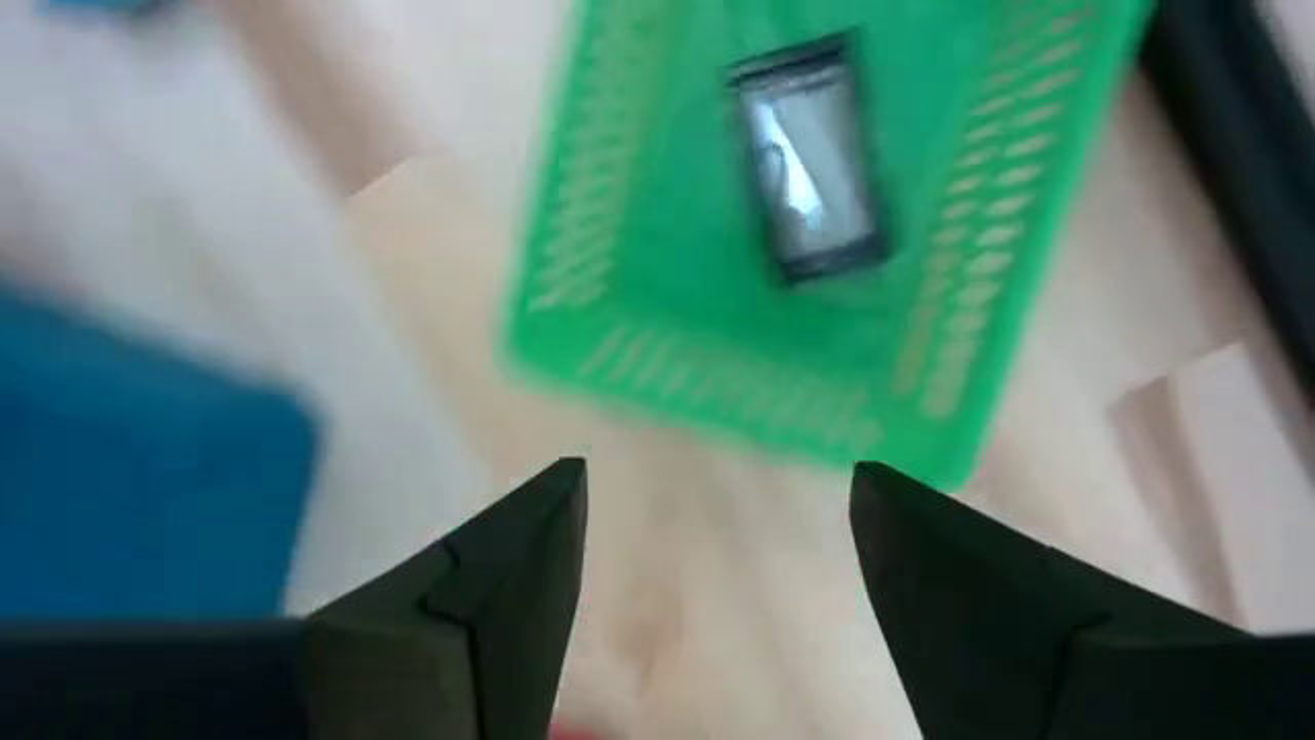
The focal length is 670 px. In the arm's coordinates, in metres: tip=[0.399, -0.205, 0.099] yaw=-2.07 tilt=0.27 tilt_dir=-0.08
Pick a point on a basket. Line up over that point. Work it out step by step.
Basket: pixel (843, 371)
Spot straight below the gripper: (724, 430)
Offset right in the picture ≈ 0.034 m
Offset up in the picture ≈ 0.009 m
Picture right, in the arm's axes = (cos(yaw), sin(yaw)) = (cos(-2.07), sin(-2.07)) = (-0.479, -0.878)
Picture up, in the arm's axes = (-sin(yaw), cos(yaw)) = (0.878, -0.479)
Move = offset right × picture right + offset up × picture up = 0.034 × (-0.479, -0.878) + 0.009 × (0.878, -0.479) = (-0.008, -0.034) m
Goal = tip + move = (0.399, -0.205) + (-0.008, -0.034) = (0.391, -0.239) m
Distance to move = √((-0.008)² + (-0.034)²) = 0.035 m
Lined up before moving (within 0.02 m)? 0.035 ≥ 0.02, so no
